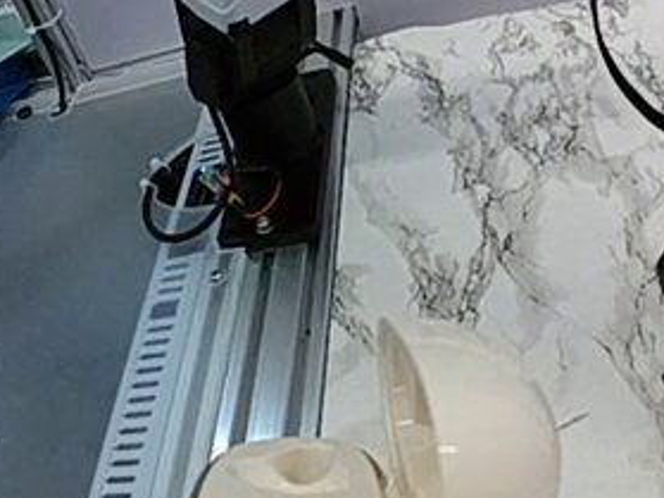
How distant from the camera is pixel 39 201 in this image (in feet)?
2.156

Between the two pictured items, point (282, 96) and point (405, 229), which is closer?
point (405, 229)

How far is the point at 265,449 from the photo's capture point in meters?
0.095

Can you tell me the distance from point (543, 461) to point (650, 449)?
29.7cm

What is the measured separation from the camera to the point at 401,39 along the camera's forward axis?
2.242 feet

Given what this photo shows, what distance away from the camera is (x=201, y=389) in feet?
1.502

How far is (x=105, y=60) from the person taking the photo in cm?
79.5

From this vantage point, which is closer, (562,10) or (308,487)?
(308,487)

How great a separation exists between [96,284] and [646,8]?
0.484 metres

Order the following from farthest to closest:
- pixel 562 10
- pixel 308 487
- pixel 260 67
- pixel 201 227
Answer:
pixel 562 10, pixel 201 227, pixel 260 67, pixel 308 487

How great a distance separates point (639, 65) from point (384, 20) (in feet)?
0.883

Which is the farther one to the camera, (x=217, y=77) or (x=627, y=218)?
(x=217, y=77)

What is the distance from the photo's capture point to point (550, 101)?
0.564 m

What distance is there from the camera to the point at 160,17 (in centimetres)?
76.0

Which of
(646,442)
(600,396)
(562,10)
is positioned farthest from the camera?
(562,10)

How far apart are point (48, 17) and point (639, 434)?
655 mm

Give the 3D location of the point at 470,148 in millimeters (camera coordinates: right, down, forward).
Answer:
(94, -68, 552)

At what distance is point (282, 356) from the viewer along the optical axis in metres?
0.463

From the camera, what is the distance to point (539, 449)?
0.092 metres

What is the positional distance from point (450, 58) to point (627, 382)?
34.1 centimetres

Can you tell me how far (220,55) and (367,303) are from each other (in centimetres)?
17.5

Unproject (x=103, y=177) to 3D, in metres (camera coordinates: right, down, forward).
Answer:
(-0.188, -0.058, 0.655)

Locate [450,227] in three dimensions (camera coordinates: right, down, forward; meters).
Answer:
(0.073, -0.013, 0.500)
